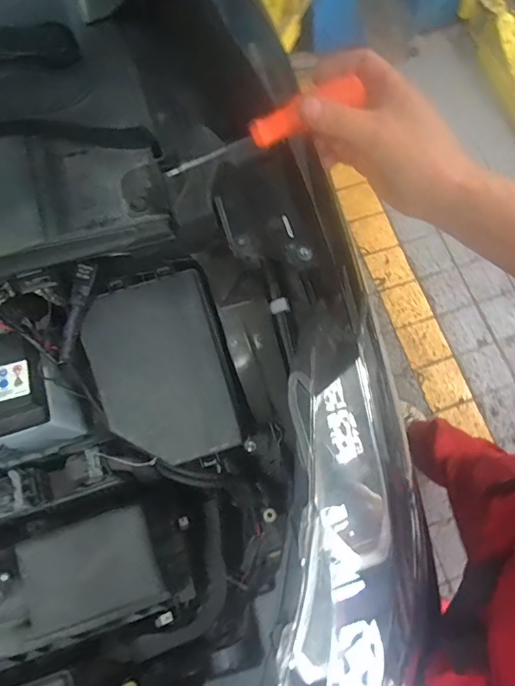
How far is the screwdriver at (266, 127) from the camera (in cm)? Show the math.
Edge pixels: (165, 174), (363, 85)
Real span across the line of sight ≈ 17.0 cm
Span in the image = √((363 − 165)² + (174 − 85)²) = 217 px
Focal length ≈ 460 px
Distance = focal length × real span / span in the image = 460 × 17.0 / 217 = 36.0 cm
